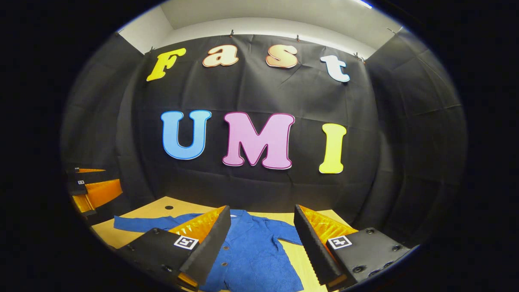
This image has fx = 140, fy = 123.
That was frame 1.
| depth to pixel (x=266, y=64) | 0.720 m |
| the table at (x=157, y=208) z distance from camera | 0.541 m |
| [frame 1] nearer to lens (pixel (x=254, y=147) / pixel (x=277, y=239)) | pixel (x=277, y=239) |
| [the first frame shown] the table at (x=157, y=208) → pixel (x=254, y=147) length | 0.699 m |
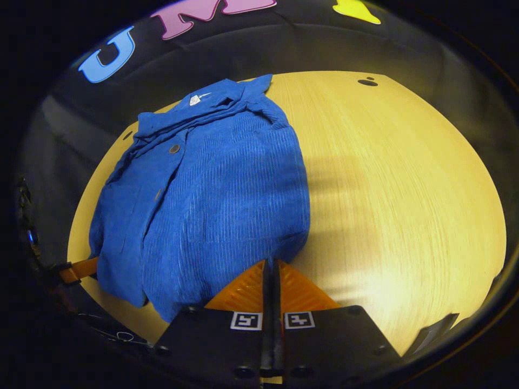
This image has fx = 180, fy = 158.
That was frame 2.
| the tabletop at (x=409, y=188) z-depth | 0.139 m |
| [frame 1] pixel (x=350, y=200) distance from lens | 0.707 m |
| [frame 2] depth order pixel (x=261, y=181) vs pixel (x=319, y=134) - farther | pixel (x=319, y=134) |
